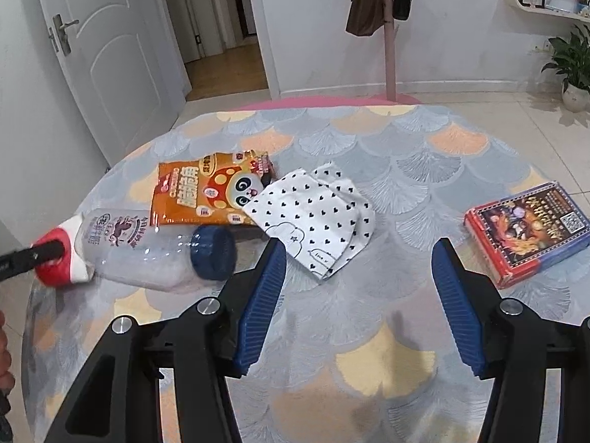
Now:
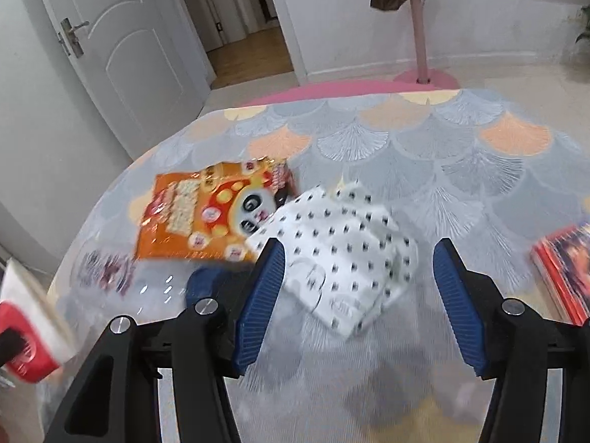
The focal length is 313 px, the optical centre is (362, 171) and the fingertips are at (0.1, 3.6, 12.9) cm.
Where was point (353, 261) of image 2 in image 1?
[326, 223]
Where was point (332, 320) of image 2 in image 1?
[309, 264]
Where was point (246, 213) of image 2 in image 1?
[239, 191]
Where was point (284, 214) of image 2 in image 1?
[271, 190]
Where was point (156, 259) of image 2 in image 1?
[168, 225]
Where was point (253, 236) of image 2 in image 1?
[247, 205]
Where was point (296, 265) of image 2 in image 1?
[281, 226]
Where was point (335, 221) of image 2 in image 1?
[312, 193]
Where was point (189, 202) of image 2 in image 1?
[192, 183]
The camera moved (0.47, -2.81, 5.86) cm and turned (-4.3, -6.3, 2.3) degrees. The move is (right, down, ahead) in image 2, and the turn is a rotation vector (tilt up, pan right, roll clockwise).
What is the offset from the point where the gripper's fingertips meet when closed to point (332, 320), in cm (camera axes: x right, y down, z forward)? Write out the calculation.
Same point in image 1: (309, 264)
Lens distortion: too large to triangulate
Depth by eye ~ 14.6 cm
Right of the camera ~ -1.5 cm
Down from the camera ~ 7.6 cm
From the fingertips = (right, down, depth) - fingertips = (-1.5, 7.6, 14.6) - (0.1, 3.6, 12.9) = (-1.6, 4.0, 1.7) cm
Is that point where the fingertips would close? no
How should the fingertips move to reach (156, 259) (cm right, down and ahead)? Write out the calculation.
Same point in image 1: (168, 225)
Lens distortion: too large to triangulate
Depth by eye ~ 14.7 cm
Right of the camera ~ -11.9 cm
Down from the camera ~ 5.0 cm
From the fingertips = (right, down, depth) - fingertips = (-11.9, 5.0, 14.7) - (0.1, 3.6, 12.9) = (-12.0, 1.4, 1.8) cm
Is that point where the fingertips would close? no
